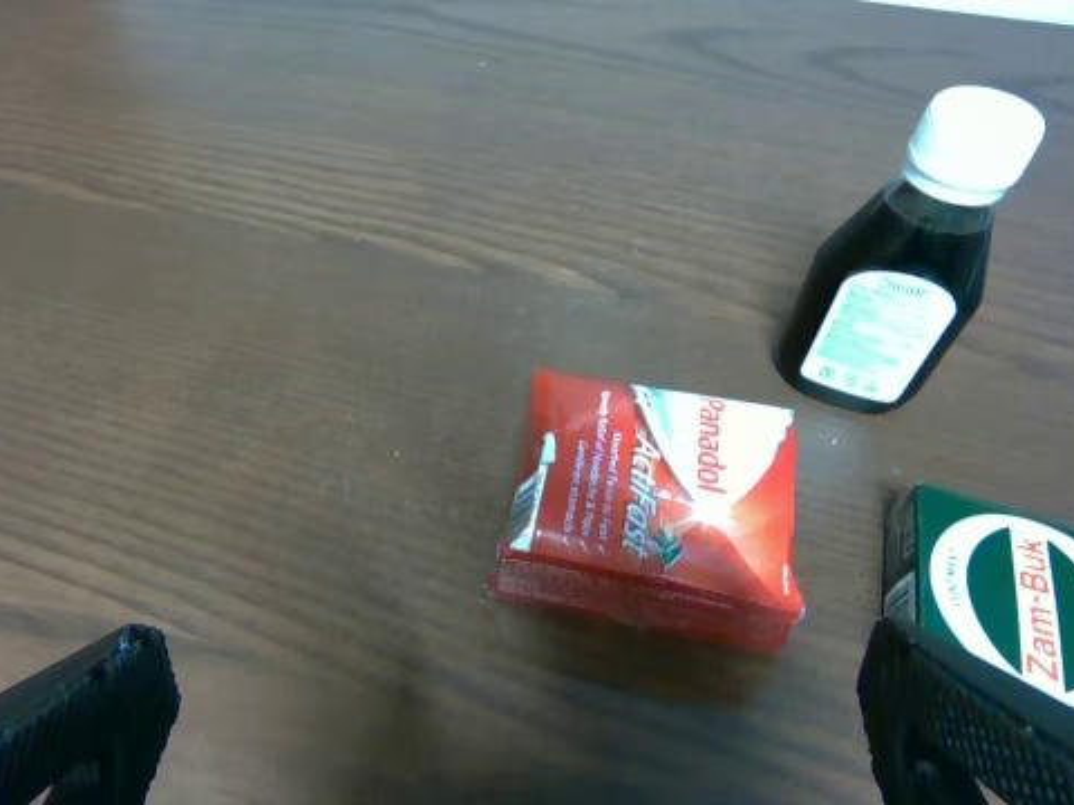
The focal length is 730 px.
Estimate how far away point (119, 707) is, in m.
0.084
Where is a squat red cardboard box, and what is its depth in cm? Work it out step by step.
Location: (645, 544)
Endpoints: (522, 479), (792, 533)
Span in pixels = √((792 - 522)² + (533 - 479)²) = 275 px
Physical span ≈ 7.8 cm
Distance = focal length · physical span / span in pixels = 730 · 7.8 / 275 = 20.7 cm
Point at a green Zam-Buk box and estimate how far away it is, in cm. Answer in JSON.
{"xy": [1014, 582], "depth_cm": 20.1}
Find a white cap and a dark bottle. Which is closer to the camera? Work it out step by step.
White cap: at (978, 133), depth ≈ 19.6 cm
Dark bottle: at (889, 298), depth ≈ 23.1 cm
Depths: 19.6 < 23.1
Closer: white cap
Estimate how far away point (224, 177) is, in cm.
35.9
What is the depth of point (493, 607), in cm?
22.2
